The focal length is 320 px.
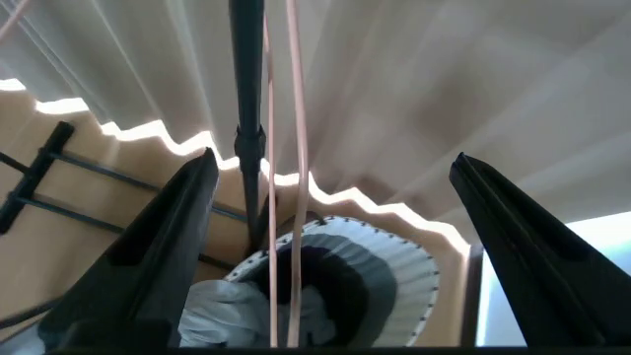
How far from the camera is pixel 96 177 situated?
1015 mm

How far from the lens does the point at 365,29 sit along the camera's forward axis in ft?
1.598

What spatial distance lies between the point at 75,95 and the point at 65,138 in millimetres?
145

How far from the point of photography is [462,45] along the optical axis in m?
0.475

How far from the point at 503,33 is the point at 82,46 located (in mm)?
865

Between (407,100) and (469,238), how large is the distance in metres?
0.737

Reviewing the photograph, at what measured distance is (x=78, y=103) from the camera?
105.7cm

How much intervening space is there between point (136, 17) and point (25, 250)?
0.788 metres

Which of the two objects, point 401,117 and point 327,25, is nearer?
point 327,25

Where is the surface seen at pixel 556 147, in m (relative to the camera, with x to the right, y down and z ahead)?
(0.465, -0.064, 0.614)

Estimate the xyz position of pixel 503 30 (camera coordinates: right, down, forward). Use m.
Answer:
(0.256, -0.205, 0.434)

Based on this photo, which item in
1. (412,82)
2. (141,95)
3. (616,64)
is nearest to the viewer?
(616,64)

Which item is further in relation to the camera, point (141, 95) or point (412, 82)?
point (141, 95)

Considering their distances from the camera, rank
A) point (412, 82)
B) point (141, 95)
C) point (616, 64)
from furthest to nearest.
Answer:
point (141, 95), point (412, 82), point (616, 64)

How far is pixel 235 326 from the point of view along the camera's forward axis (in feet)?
1.853

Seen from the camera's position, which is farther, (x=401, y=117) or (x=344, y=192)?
(x=344, y=192)

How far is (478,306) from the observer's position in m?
1.047

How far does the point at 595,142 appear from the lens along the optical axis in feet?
1.892

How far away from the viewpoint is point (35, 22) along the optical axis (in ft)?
2.245

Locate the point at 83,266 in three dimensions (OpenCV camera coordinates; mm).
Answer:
(-684, 254, 938)

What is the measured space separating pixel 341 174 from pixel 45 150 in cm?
93.4

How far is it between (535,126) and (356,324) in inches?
25.45

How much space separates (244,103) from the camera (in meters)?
0.233
